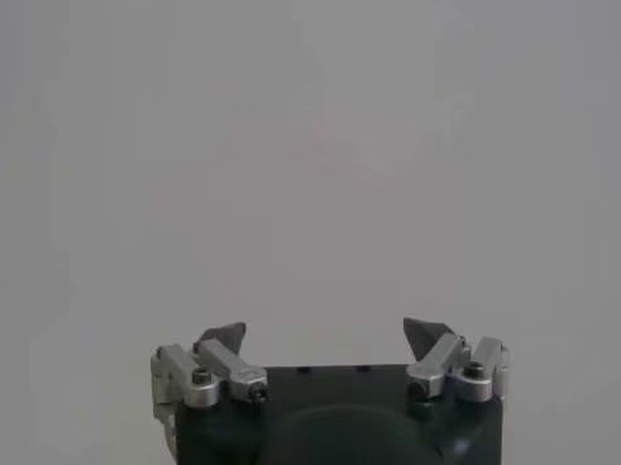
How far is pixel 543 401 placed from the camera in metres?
0.350

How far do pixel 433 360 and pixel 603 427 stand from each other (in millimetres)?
292

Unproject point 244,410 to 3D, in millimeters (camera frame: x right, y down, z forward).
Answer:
(-22, 60, 139)

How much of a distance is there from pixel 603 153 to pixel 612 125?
25 millimetres

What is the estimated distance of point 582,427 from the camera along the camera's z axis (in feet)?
1.118

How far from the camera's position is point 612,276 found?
0.362 metres

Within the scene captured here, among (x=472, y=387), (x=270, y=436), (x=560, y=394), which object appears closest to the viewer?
(x=270, y=436)

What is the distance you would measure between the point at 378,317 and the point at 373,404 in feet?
0.724

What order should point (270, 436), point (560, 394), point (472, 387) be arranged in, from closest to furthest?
point (270, 436)
point (472, 387)
point (560, 394)

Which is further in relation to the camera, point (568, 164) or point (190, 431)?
point (568, 164)

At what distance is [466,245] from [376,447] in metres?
0.278

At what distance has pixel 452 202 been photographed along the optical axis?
36.0cm

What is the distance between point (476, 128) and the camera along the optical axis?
360 mm

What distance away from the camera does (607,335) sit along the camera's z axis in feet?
1.153

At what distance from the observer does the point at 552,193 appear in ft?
1.207

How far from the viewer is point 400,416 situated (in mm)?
130

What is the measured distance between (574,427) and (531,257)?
0.482 ft

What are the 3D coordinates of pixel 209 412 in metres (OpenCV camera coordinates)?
(-0.033, 0.060, 0.137)

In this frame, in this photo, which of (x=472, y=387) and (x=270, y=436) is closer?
(x=270, y=436)

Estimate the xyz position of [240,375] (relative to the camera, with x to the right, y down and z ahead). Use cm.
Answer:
(-2.4, 5.0, 14.4)

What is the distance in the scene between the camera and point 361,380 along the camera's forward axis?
0.158 meters

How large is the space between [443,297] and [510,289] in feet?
0.209
